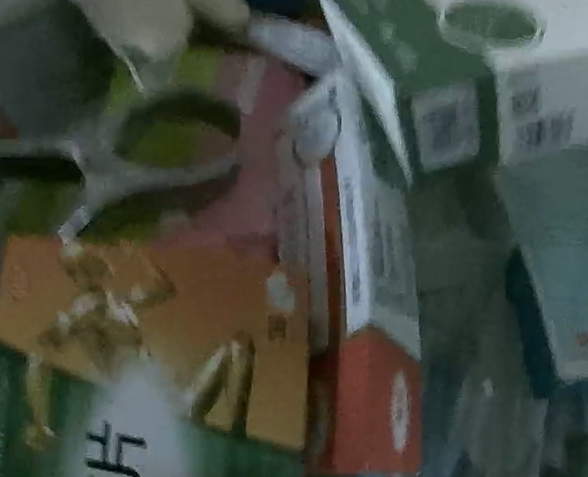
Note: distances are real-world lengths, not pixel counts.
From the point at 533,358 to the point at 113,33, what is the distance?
0.665 ft

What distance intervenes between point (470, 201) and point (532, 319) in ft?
0.17

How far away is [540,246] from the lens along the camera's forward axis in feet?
0.61

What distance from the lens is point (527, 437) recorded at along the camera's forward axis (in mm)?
153

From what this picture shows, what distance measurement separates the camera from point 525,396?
0.16 m

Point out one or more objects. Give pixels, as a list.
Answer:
- white box [561, 51]

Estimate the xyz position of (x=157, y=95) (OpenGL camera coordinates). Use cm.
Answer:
(-5.0, 5.8, -18.5)

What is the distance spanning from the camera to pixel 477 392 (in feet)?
0.54

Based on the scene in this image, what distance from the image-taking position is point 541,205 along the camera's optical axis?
0.20 m

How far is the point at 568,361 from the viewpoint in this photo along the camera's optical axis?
155 millimetres

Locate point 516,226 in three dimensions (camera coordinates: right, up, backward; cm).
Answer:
(9.3, 0.9, -19.1)

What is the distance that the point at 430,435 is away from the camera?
6.13 inches

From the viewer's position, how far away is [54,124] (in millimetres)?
267
